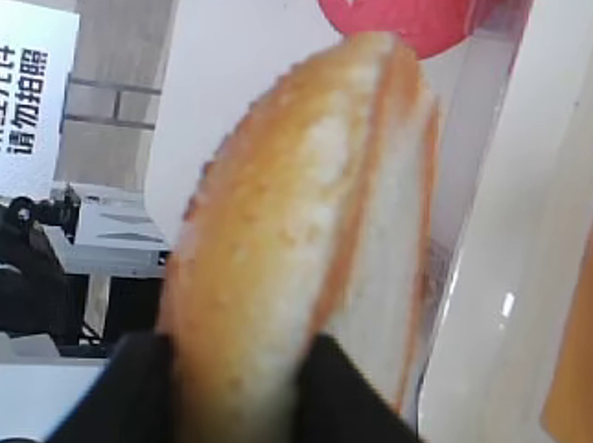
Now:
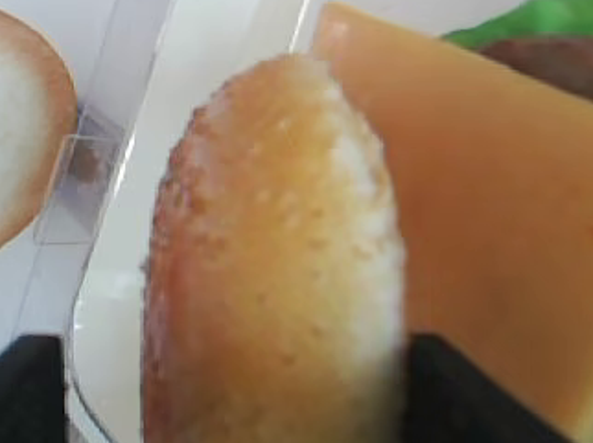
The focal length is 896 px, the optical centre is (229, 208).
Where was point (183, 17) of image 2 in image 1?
[498, 157]
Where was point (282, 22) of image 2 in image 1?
[586, 155]
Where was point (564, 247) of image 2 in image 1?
out of view
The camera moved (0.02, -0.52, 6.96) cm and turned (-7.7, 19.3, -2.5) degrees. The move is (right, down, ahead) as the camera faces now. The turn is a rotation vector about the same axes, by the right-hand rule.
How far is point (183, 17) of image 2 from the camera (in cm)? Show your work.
In image 1: (498, 157)
Lens distortion: small
Without the rotation = (498, 157) rotated by (7.7, -19.3, 2.5) degrees = (194, 43)
Shift in y = 43 - 17 = 26 px
Pixels from centre = 43 - 208 = -165 px
Depth = (focal length × move down - pixels from centre × move ahead) / shift = (896 × (-0.52) - (-165) × 6.96) / 26 = (-465.92 - (-1148.4)) / 26 = 682.48 / 26 = 26.2 cm
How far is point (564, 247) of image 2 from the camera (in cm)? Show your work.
In image 1: out of view, so can't triangulate
Depth ≈ 13.7 cm
